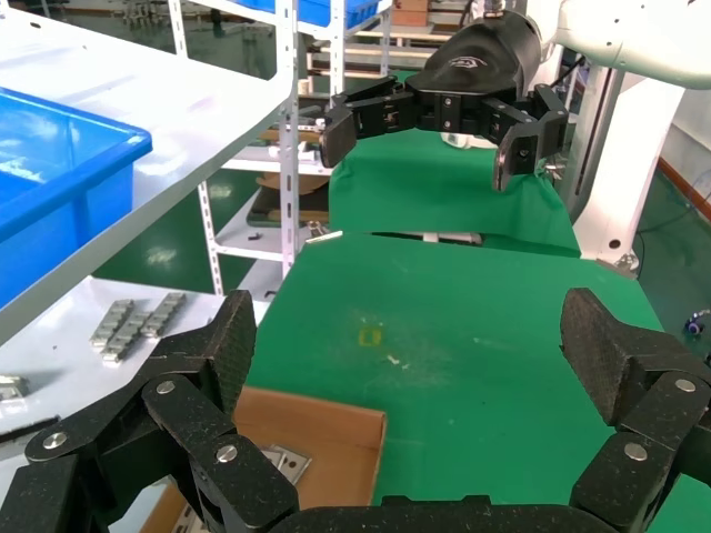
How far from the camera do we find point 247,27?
4739 millimetres

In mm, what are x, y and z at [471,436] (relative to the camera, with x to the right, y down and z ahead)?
(134, 197, 549)

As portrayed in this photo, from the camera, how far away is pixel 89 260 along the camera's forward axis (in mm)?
348

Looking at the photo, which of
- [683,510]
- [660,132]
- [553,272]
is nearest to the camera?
[683,510]

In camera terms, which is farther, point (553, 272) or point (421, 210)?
point (421, 210)

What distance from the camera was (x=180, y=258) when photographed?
2220 mm

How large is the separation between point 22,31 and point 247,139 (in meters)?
0.415

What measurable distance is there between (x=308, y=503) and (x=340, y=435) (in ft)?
0.262

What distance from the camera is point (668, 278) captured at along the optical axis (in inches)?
93.70

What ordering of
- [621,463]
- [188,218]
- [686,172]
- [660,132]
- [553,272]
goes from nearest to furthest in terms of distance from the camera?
[621,463]
[553,272]
[660,132]
[188,218]
[686,172]

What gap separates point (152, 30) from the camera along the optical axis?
4.567 metres

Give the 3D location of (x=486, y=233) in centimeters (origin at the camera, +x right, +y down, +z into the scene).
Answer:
(38.9, -9.8, 143.1)

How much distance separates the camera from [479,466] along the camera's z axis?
1.695ft

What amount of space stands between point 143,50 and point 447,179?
2.850ft

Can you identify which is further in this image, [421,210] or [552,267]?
[421,210]

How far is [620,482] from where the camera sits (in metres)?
0.078

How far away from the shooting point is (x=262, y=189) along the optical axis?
7.118 ft

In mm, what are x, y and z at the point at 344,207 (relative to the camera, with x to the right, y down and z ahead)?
(-31, -177, 1446)

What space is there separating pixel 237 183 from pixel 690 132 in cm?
305.1

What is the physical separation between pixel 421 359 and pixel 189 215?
215.7 centimetres

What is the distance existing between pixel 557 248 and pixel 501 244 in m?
0.153

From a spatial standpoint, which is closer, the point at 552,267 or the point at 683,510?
the point at 683,510

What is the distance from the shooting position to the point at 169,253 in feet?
7.382
